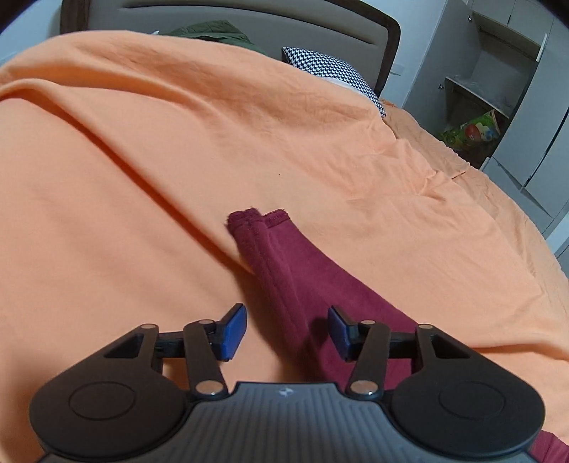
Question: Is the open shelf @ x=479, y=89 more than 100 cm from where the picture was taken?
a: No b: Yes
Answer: b

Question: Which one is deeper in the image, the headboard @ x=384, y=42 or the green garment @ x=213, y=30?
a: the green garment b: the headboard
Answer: b

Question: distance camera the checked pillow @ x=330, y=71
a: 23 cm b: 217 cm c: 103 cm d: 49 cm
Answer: c

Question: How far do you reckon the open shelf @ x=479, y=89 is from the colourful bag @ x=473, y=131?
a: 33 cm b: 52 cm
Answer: b

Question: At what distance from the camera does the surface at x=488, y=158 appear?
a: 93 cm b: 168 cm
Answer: b

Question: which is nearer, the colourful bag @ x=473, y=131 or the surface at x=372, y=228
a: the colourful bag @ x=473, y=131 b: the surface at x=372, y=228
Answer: b

